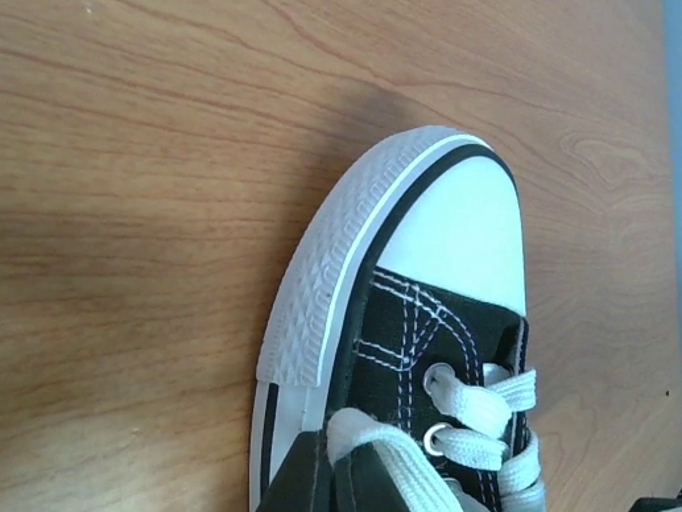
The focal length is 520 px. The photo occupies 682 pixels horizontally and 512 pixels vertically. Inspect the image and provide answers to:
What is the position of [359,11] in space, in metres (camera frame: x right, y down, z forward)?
(0.006, -0.086, 0.184)

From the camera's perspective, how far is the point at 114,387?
0.111m

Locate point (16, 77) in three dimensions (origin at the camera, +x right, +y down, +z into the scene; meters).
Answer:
(-0.065, -0.035, 0.102)

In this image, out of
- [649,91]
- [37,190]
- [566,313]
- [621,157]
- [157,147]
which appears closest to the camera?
[37,190]

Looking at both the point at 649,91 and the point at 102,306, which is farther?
the point at 649,91

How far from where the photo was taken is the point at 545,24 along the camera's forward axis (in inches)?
12.41

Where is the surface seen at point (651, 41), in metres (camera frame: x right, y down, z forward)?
(0.307, -0.212, 0.522)

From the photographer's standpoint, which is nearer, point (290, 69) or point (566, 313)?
point (290, 69)

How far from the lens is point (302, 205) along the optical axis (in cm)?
15.7

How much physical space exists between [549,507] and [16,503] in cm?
27.0

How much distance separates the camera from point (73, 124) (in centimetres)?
10.9

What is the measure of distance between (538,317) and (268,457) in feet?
0.657

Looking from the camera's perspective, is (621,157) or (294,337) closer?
(294,337)

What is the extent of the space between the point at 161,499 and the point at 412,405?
0.214ft

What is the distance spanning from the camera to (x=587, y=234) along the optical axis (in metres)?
0.349

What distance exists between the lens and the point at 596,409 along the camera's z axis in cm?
34.4

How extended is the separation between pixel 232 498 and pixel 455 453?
0.060 meters

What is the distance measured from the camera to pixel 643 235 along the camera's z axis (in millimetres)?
457

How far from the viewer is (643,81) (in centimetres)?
49.0

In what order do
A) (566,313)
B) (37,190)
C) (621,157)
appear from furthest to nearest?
(621,157) → (566,313) → (37,190)

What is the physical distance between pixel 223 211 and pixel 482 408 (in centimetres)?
8.3

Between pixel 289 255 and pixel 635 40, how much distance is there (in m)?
0.472

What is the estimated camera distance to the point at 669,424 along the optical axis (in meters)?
0.498
